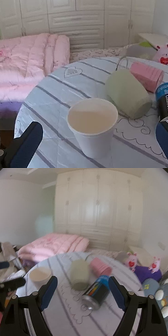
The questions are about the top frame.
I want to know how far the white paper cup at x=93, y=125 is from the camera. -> Estimated at 18.2 cm.
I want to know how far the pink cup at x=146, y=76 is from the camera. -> Estimated at 34.0 cm.
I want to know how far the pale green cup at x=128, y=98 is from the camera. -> Estimated at 27.9 cm.
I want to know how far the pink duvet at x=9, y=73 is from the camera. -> Estimated at 80.5 cm.
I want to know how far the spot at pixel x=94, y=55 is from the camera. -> Estimated at 155.7 cm.
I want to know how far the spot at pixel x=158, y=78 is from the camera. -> Estimated at 32.5 cm.
